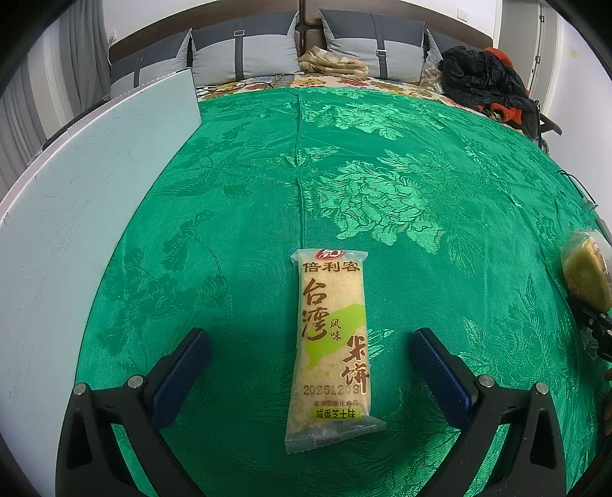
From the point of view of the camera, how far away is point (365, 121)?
0.923 ft

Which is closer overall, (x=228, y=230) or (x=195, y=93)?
(x=228, y=230)

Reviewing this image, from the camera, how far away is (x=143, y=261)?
0.470ft

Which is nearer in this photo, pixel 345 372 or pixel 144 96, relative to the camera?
pixel 345 372

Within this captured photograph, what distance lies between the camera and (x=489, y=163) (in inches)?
9.37

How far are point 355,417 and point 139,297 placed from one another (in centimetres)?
14.5

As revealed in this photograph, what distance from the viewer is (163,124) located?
199mm

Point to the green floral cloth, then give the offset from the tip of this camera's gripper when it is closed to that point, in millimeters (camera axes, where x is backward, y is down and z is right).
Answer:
[401,153], offset (-97, -157, 103)

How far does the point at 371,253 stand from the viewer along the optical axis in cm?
14.5

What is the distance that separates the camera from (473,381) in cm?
6.1

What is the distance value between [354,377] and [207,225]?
0.140m

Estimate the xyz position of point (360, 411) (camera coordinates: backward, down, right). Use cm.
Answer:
(-8.0, 6.0, 2.1)

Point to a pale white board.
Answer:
(77, 190)

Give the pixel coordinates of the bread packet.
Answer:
(585, 272)

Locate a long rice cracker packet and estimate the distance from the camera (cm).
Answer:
(330, 344), 9.5 cm

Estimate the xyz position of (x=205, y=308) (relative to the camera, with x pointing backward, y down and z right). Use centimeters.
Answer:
(-12.3, 2.6, -5.8)

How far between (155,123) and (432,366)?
12.18 inches

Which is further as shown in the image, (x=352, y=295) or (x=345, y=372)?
(x=352, y=295)

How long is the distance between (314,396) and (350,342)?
0.027m

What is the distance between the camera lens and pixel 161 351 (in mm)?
107

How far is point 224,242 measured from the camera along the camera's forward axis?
0.497 ft
